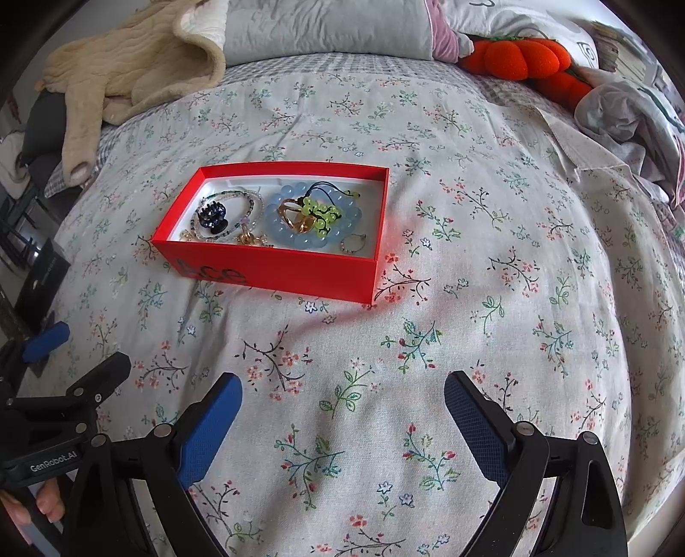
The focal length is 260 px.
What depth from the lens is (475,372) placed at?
17.1 centimetres

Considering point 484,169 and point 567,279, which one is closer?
point 567,279

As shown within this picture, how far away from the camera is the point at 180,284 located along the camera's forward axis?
0.22m

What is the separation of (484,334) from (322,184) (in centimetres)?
17.2

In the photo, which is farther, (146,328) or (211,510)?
(146,328)

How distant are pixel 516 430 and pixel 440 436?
9.8 cm

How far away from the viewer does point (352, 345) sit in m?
0.18

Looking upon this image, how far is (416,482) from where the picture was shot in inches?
5.36

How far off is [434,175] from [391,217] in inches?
3.30

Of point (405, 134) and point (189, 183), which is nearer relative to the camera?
point (189, 183)

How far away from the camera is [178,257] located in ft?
0.59

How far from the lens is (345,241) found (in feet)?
0.57

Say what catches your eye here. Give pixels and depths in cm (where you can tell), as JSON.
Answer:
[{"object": "beige robe", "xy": [128, 72]}, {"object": "red box", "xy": [274, 266], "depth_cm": 17.0}, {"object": "floral cotton bedspread", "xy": [492, 334], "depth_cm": 18.0}]

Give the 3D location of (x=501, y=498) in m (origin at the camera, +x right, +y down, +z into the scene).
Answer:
(0.038, 0.047, 0.042)

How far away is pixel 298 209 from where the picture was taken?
0.532 feet

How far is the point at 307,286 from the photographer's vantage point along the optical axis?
0.19 metres

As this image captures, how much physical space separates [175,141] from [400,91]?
1.403 ft

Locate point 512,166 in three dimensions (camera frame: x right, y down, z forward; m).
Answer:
(0.224, -0.179, 0.263)
